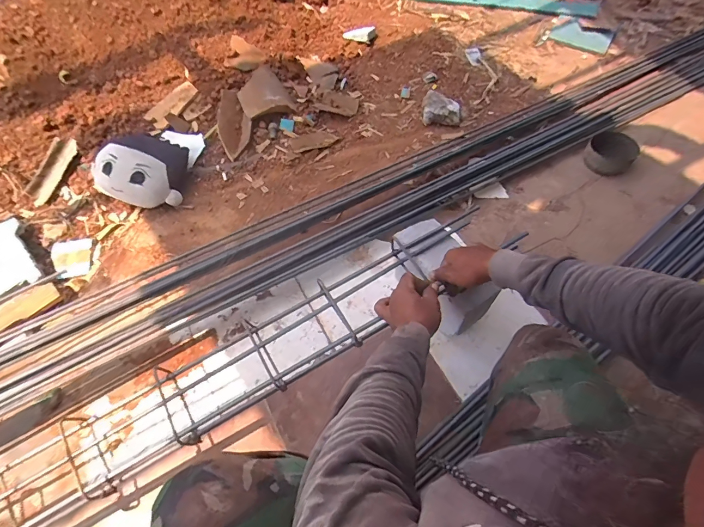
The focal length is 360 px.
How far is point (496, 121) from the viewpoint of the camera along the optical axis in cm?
135.9

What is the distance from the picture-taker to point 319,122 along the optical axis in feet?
4.217

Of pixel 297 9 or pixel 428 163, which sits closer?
pixel 428 163

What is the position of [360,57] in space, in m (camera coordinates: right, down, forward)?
(0.036, -0.823, 1.439)

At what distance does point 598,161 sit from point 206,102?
137.6 centimetres

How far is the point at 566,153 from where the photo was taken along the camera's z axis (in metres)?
1.298

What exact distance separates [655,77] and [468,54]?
2.890ft

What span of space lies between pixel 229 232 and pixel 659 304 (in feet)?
3.396

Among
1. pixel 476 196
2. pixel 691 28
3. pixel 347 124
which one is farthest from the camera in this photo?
pixel 691 28

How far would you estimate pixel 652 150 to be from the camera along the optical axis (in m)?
1.277

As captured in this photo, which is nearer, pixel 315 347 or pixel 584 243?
pixel 315 347

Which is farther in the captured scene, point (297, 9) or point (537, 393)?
point (297, 9)

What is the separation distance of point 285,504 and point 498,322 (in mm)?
745

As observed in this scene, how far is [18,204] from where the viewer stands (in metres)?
1.175

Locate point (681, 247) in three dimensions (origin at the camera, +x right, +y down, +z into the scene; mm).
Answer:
(973, -46, 1062)

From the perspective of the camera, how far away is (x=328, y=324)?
924 millimetres

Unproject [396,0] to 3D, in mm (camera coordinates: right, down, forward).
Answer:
(197, -1168, 1597)

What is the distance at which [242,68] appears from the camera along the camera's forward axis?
133.1 cm

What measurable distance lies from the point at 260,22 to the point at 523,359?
4.944ft

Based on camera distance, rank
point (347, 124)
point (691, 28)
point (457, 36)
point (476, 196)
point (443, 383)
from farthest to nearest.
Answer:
1. point (691, 28)
2. point (457, 36)
3. point (347, 124)
4. point (476, 196)
5. point (443, 383)

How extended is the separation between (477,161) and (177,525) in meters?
1.219

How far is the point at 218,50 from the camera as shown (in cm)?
132.4

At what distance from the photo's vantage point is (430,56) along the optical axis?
1.425 meters
